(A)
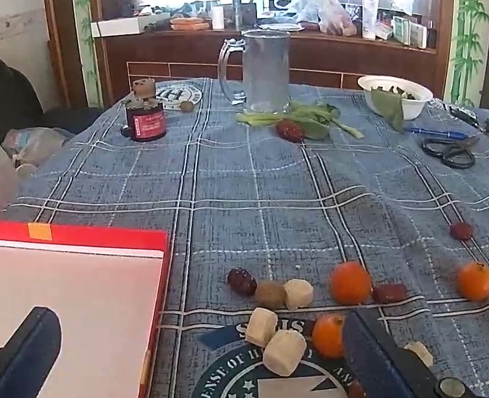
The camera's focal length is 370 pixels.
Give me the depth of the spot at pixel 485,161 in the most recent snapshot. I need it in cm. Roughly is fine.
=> That's 50 cm.
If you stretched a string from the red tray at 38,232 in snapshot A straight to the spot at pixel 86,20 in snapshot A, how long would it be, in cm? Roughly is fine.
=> My estimate is 137 cm.
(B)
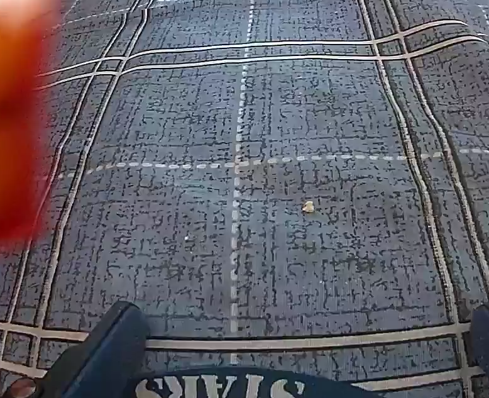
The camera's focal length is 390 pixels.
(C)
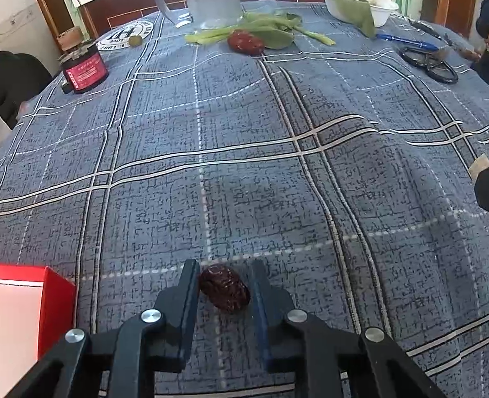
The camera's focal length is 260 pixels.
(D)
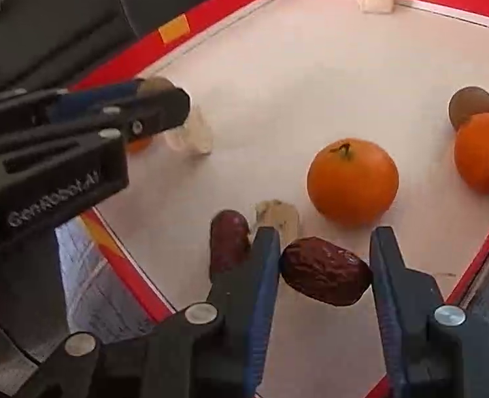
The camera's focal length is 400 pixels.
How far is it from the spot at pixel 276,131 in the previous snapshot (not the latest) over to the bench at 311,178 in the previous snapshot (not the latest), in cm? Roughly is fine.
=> roughly 5 cm
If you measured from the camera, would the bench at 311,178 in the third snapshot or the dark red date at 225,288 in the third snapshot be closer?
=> The nearer one is the dark red date.
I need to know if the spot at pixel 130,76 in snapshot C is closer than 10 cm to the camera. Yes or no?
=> no
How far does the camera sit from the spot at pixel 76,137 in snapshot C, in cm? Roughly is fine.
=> It's 21 cm away.
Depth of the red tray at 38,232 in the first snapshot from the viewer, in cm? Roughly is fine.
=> 29 cm.
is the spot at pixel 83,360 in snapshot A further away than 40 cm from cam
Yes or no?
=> no
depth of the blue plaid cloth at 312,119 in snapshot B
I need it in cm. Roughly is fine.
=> It's 16 cm away.
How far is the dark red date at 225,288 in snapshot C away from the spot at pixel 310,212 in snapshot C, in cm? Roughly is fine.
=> Just about 6 cm.
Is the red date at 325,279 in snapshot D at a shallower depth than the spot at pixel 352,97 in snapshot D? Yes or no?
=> yes
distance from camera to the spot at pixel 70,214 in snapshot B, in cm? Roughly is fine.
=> The depth is 14 cm.
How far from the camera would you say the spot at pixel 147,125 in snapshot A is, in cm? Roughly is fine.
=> Somewhere near 51 cm.
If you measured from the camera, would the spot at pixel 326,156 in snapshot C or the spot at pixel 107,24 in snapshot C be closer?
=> The spot at pixel 326,156 in snapshot C is nearer the lens.
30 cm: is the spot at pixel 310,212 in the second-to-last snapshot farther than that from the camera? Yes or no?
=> no
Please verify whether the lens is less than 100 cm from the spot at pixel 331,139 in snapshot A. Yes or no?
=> yes
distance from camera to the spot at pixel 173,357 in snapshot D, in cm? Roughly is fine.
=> Looks like 7 cm.
